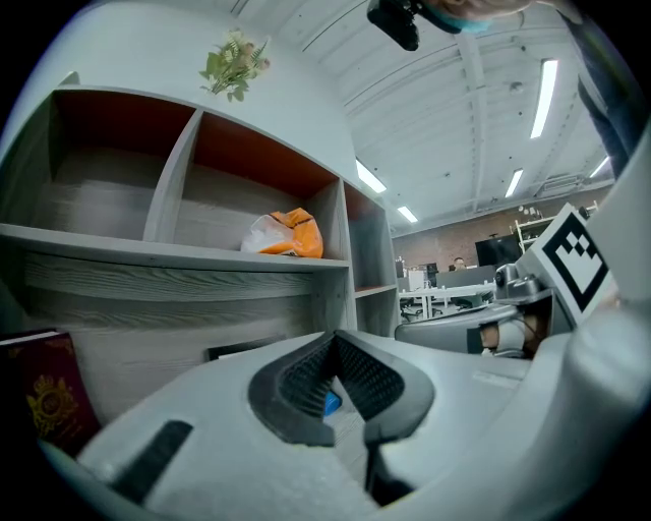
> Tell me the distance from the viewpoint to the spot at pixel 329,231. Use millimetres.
Around 355mm
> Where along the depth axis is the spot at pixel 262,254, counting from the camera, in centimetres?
Around 18.2cm
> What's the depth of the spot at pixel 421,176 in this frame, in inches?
Around 102.2in
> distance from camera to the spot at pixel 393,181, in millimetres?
Around 2803mm
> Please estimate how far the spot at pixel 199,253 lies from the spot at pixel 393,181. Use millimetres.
Around 3414mm
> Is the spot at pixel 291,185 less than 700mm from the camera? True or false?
True
